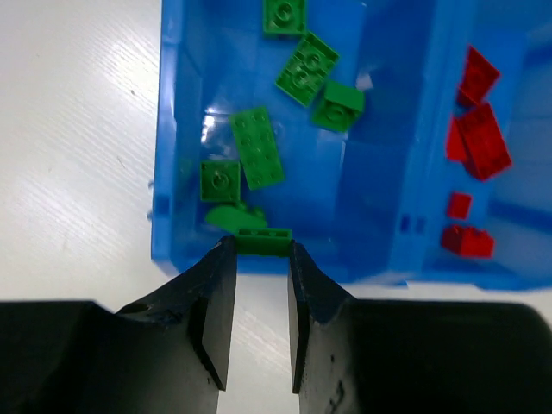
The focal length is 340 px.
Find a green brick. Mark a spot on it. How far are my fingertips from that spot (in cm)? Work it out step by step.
Where the fingertips would meet: at (262, 248), depth ≈ 14.9 cm
Green brick: at (340, 108), depth ≈ 26.6 cm
Forward = object depth − fingertip depth = 26.6 − 14.9 = 11.7 cm
Right of the fingertips ≈ 5.6 cm
Down from the fingertips ≈ -9.7 cm
Total distance = √(forward² + right² + down²) = √(11.7² + 5.6² + (-9.7)²) = 16.2 cm
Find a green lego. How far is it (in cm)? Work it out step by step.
Pixel: (311, 64)
Edges: (291, 95), (324, 43)
Span in the image = √((324 − 291)² + (95 − 43)²) = 62 px
Physical span ≈ 4.5 cm
Depth = focal length × physical span ÷ span in the image = 340 × 4.5 ÷ 62 = 24.7 cm
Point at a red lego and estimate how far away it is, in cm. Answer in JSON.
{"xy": [481, 75], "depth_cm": 27.9}
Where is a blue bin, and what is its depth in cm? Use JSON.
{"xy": [363, 196], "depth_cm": 25.3}
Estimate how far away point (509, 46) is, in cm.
29.6
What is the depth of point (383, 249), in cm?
21.6
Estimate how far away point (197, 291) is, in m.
0.09
